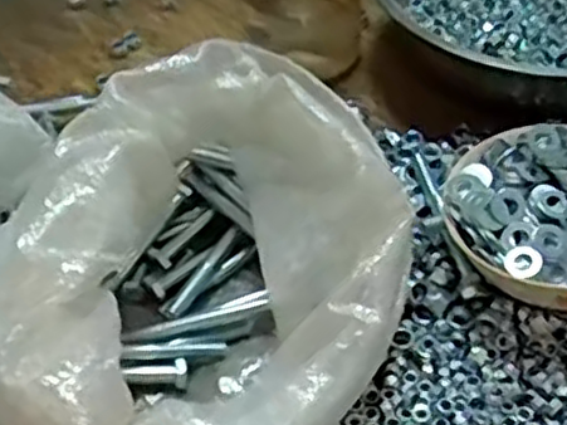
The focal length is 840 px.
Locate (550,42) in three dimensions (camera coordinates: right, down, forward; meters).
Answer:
(0.201, -0.130, 0.628)

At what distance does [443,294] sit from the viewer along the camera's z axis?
0.481m

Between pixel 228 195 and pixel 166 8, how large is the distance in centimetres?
27.0

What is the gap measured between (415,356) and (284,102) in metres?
0.157

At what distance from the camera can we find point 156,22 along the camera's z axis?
2.433ft

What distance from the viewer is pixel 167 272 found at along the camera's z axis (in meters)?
0.521

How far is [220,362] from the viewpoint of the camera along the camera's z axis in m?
0.474

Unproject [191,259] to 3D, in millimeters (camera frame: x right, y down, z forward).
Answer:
(-53, 29, 521)

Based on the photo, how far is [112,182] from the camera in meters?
0.433

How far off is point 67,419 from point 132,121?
162mm

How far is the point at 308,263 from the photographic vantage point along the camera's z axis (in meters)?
0.452

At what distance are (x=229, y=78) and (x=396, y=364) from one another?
178mm

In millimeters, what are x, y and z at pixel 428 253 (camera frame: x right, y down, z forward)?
(88, 25, 508)

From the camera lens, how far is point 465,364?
0.455m

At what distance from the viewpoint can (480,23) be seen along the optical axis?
65.0 cm

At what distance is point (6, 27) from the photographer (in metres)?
0.738
